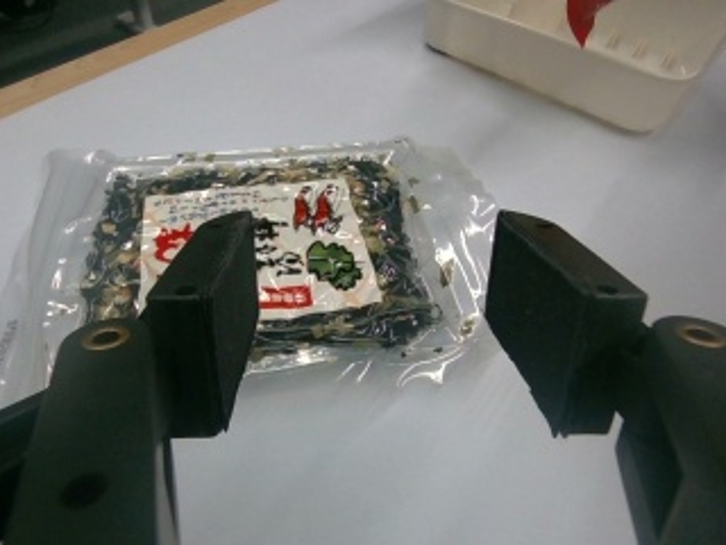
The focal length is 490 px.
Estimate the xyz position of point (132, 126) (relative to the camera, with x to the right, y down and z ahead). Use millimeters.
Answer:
(-166, -106, 348)

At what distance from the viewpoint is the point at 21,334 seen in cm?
23.2

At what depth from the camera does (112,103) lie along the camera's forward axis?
1.194 feet

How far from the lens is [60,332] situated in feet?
0.74

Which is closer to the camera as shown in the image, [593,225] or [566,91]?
[593,225]

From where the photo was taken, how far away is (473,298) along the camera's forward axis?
0.839ft

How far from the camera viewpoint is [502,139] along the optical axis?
369 mm

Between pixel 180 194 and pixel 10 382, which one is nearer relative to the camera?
pixel 10 382

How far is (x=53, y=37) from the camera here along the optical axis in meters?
1.71

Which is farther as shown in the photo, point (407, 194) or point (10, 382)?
point (407, 194)

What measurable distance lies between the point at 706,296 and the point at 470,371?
0.15 m

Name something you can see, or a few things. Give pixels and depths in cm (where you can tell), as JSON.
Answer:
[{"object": "clear packet", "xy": [262, 244]}, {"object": "white tray", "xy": [591, 57], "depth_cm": 35.8}]

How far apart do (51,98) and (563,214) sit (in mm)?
380

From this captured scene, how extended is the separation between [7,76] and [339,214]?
1.79 meters

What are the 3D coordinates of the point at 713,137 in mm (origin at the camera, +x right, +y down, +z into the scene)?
(272, -105, 390)

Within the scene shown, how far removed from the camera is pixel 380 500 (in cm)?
20.3

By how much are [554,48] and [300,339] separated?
0.30 metres

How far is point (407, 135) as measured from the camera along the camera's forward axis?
0.36m
